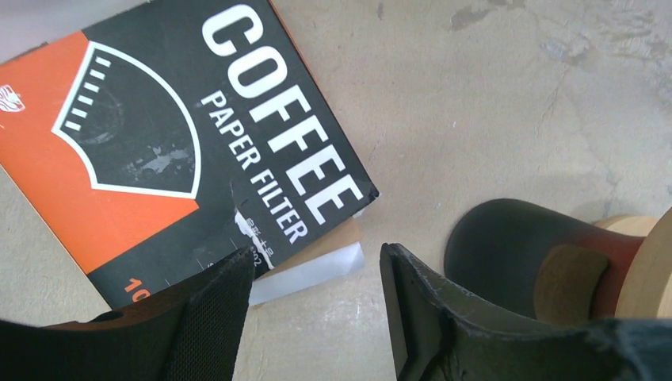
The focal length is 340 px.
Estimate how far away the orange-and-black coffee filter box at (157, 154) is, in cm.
14.6
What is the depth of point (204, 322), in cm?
8.5
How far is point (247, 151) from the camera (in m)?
0.159
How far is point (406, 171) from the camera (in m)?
0.233
